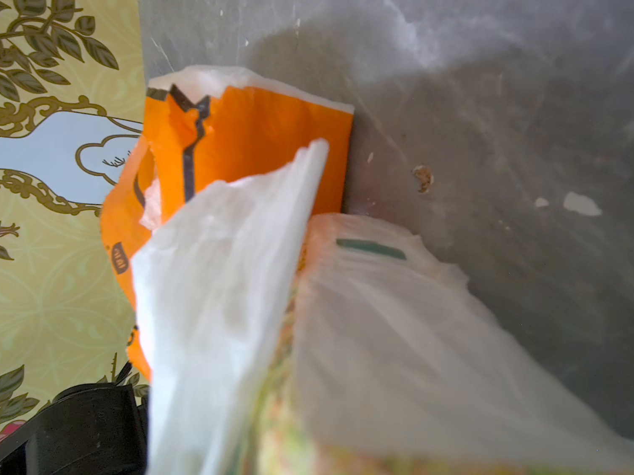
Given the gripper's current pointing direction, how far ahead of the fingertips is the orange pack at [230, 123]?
4.4 cm.

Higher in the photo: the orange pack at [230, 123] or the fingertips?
The orange pack at [230, 123].

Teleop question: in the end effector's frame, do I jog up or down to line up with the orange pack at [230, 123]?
Up.

